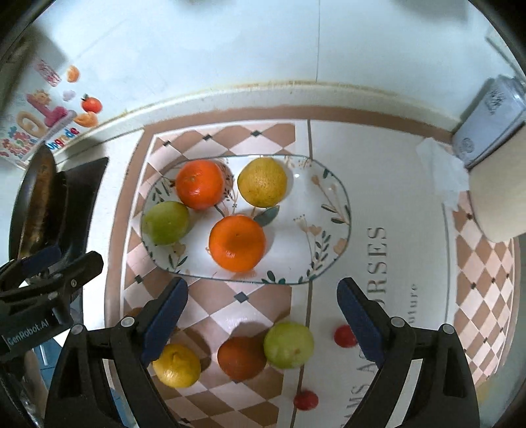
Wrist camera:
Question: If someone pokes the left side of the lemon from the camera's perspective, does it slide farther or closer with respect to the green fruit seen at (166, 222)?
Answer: Farther

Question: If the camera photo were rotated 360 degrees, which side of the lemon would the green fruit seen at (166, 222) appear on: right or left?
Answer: Left

